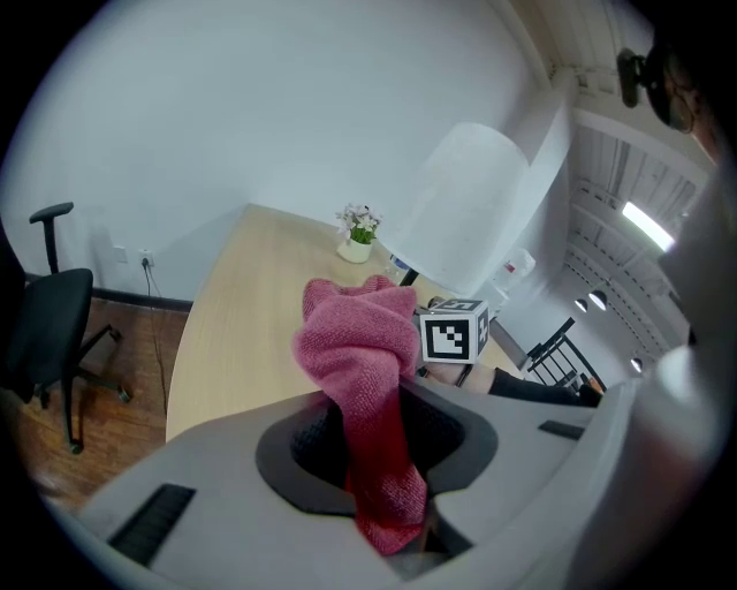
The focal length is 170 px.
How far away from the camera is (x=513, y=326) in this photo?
3.871m

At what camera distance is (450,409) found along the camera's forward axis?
0.060 metres

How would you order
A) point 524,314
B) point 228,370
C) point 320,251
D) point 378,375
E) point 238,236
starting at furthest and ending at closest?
point 524,314 → point 320,251 → point 238,236 → point 228,370 → point 378,375

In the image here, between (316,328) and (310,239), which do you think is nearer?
(316,328)

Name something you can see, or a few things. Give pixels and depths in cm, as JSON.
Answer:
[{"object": "bunched pink cloth", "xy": [357, 340], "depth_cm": 8.4}]

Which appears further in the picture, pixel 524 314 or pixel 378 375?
pixel 524 314

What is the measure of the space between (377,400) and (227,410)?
211 millimetres

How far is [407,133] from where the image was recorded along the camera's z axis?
2.244 feet

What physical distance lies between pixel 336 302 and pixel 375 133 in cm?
92.7

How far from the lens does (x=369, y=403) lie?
0.247 ft

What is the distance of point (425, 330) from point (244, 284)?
351 mm

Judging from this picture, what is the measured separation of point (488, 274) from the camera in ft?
4.987

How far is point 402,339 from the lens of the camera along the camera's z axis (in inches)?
3.51

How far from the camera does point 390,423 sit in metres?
0.079

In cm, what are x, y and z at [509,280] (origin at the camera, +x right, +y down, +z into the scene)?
(140.5, -10.0, 147.9)

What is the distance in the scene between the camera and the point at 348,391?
76 millimetres

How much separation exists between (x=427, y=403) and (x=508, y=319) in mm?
5410

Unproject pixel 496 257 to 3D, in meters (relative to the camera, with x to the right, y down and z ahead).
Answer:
(1.138, -0.297, 1.349)
